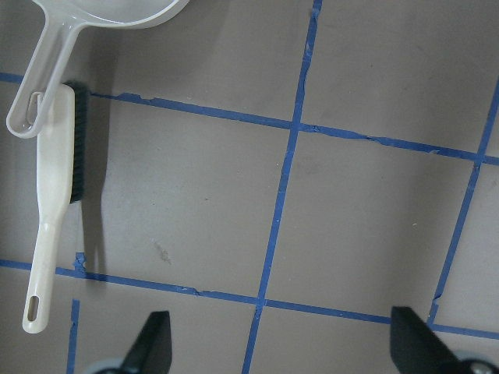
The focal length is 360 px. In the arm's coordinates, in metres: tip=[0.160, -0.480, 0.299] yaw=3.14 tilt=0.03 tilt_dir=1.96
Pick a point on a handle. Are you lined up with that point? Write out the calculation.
Handle: pixel (26, 117)
Where the gripper would land: (258, 199)
Gap right in the picture ≈ -0.233 m
Gap up in the picture ≈ 0.105 m
Picture right, in the arm's axes = (cos(yaw), sin(yaw)) = (cos(3.14), sin(3.14)) = (-1.000, 0.002)
Picture up, in the arm's axes = (-sin(yaw), cos(yaw)) = (-0.002, -1.000)
Move = gap right × picture right + gap up × picture up = -0.233 × (-1.000, 0.002) + 0.105 × (-0.002, -1.000) = (0.233, -0.105) m
Goal = tip + move = (0.160, -0.480) + (0.233, -0.105) = (0.393, -0.585) m
Distance to move = √(0.233² + (-0.105)²) = 0.256 m
Lined up (within 0.02 m)? 0.256 ≥ 0.02, so no
